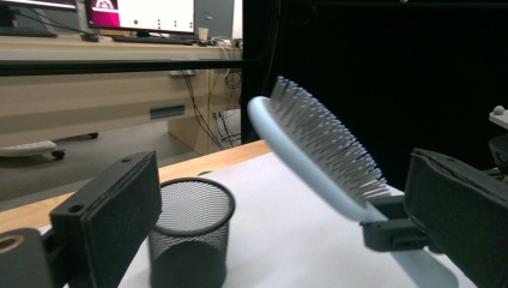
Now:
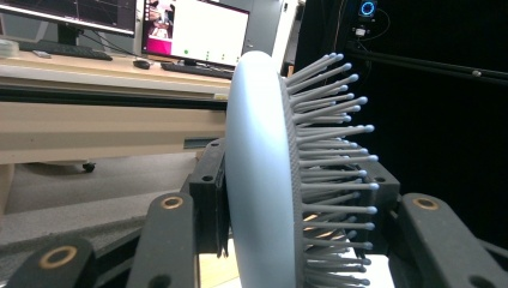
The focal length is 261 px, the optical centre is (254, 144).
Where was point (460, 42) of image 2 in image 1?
out of view
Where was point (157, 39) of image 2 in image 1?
[102, 10]
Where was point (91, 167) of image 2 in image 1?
[61, 154]
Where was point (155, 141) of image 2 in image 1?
[119, 114]
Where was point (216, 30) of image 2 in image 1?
out of view
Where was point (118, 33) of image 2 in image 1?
[56, 7]
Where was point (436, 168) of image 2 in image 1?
[383, 97]
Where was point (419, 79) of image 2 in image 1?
[360, 16]
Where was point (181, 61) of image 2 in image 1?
[133, 34]
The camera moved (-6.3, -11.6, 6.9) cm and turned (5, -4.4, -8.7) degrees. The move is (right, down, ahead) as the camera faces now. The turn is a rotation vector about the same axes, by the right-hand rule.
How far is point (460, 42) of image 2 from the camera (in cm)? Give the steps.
Same point in image 1: out of view, so can't triangulate
Depth ≈ 96.3 cm
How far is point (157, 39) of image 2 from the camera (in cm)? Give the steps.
Same point in image 1: (102, 10)
Lens distortion: small
Corrected for the turn = (102, 10) rotated by (-5, 4.4, 8.7) degrees = (152, 24)
Shift in y = 24 − 39 = -15 px
Pixels from centre = 24 − 144 = -120 px
Depth = (focal length × move down − pixels from centre × move ahead) ÷ shift = (261 × (-11.6) − (-120) × 6.9) ÷ (-15) = (-3027.6 − (-828)) ÷ (-15) = -2199.6 ÷ (-15) = 146.6 cm
